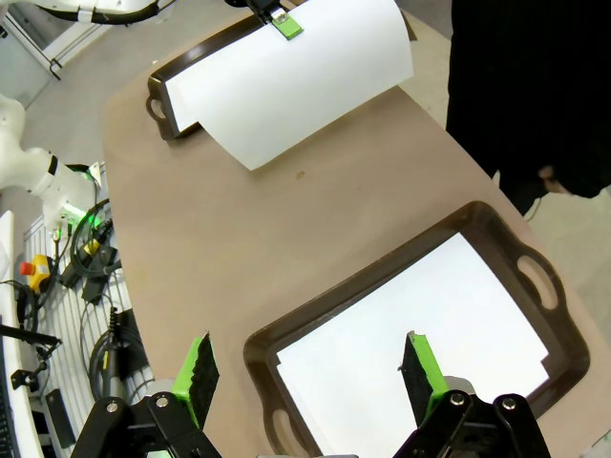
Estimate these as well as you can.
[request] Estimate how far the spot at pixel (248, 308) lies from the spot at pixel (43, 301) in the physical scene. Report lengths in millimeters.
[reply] 690 millimeters
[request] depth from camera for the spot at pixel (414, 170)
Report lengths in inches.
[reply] 19.7 inches
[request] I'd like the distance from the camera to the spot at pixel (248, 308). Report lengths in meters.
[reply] 0.482 meters
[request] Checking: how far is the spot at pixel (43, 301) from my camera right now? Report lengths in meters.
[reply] 0.737 meters
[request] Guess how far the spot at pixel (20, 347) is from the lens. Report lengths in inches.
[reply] 28.7 inches
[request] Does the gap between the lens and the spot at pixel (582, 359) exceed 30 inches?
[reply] no
